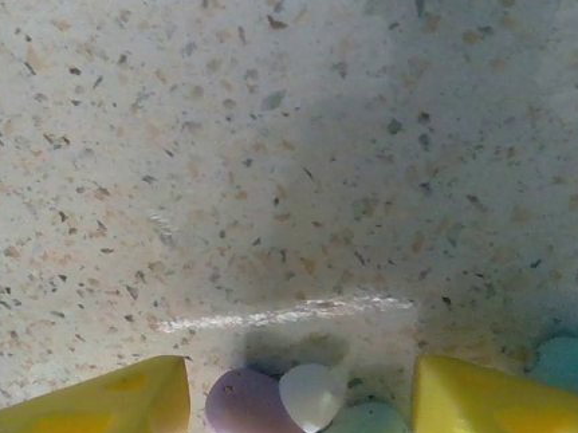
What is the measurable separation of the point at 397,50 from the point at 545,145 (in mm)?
27

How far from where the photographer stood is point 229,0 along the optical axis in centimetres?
8.3

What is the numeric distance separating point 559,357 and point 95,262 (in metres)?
0.091

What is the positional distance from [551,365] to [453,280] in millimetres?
21

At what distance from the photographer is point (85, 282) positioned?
116 millimetres

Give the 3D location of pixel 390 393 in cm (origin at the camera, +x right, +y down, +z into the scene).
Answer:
(2.0, 3.5, 10.6)

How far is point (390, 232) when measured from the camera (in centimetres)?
9.2

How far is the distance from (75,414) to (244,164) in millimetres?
47

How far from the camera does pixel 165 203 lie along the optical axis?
0.102 metres

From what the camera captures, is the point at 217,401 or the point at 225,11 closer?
the point at 225,11

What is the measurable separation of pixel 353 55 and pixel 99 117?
4.9 centimetres

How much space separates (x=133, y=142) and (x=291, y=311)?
0.146 feet

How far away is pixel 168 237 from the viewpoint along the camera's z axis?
0.106m

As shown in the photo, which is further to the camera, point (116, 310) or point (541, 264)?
point (116, 310)

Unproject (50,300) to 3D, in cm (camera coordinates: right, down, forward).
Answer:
(-5.5, 1.9, 12.1)

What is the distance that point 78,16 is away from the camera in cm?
9.2

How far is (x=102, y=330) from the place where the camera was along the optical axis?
0.395 ft

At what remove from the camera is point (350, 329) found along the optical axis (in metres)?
0.102

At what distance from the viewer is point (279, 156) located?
3.62 inches

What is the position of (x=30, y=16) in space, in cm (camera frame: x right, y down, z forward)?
(-4.8, -3.7, 9.4)

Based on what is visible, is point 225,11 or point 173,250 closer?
point 225,11
